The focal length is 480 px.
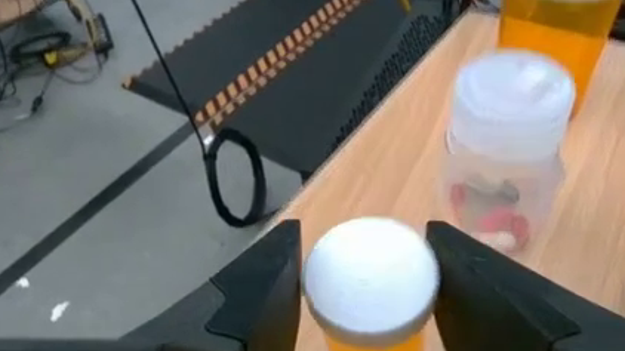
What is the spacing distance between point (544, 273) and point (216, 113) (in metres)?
1.718

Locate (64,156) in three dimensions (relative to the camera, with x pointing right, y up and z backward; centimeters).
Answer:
(-90.0, 7.0, -173.9)

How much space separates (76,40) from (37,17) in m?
0.384

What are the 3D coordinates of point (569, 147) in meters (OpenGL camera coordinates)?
(0.103, 0.011, -0.190)

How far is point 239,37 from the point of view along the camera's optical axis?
7.039ft

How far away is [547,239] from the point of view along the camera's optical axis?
163 millimetres

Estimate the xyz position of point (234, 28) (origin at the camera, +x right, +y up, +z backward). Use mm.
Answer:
(-361, 681, -2213)

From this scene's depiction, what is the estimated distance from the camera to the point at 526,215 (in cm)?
15.1

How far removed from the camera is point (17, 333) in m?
1.264

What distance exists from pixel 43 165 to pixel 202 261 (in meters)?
0.792

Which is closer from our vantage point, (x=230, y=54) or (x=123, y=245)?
(x=123, y=245)

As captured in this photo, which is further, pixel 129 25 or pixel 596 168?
pixel 129 25

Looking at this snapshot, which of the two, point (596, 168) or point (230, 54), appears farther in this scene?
point (230, 54)

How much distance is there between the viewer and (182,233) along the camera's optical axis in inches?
56.51

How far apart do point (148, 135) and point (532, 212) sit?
175.6 cm

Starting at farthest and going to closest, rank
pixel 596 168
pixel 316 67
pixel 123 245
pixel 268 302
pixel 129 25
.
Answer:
pixel 129 25, pixel 316 67, pixel 123 245, pixel 596 168, pixel 268 302

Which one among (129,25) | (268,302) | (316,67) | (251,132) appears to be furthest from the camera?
(129,25)

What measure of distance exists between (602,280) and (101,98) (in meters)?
2.073

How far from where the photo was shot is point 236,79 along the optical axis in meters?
1.930

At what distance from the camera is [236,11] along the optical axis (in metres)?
2.324

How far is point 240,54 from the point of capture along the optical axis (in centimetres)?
205.8

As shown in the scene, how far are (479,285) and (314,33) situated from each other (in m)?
2.131

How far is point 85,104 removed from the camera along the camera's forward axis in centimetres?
194.4
